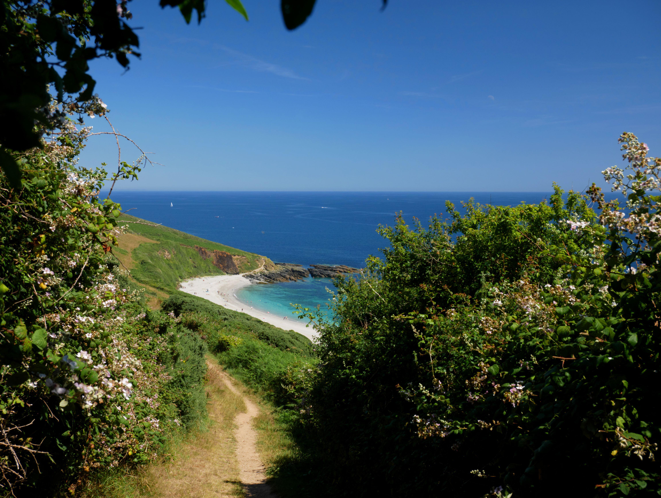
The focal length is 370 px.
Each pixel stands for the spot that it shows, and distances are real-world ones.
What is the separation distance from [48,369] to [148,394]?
7.74m

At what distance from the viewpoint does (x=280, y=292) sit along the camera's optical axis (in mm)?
61906

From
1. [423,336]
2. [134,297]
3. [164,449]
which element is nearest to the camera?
[423,336]

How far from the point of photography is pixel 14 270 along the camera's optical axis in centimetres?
336

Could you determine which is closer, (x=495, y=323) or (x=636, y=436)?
(x=636, y=436)

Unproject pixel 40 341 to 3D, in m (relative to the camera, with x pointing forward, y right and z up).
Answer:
(2.13, -1.67, -0.53)

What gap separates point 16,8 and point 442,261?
8649 mm

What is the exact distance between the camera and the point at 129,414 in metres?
6.33

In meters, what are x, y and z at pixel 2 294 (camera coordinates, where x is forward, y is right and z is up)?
(2.74, -2.43, -0.34)

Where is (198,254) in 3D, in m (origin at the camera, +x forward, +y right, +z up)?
(70.56, -25.27, -1.04)

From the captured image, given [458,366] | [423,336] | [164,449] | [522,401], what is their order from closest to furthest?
[522,401]
[458,366]
[423,336]
[164,449]

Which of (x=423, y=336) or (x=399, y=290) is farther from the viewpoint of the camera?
(x=399, y=290)

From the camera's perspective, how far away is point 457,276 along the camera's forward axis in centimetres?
875

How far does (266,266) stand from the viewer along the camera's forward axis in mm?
76688

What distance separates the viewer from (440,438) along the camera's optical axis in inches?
164

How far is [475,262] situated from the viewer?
880 cm

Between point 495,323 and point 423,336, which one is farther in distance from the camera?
point 423,336

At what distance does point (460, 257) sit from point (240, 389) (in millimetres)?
13142

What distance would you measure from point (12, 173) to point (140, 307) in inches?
488

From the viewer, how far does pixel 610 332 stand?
7.06 feet

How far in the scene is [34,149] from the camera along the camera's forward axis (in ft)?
13.3

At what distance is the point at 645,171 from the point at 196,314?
80.5 feet

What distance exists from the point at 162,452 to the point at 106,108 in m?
7.96
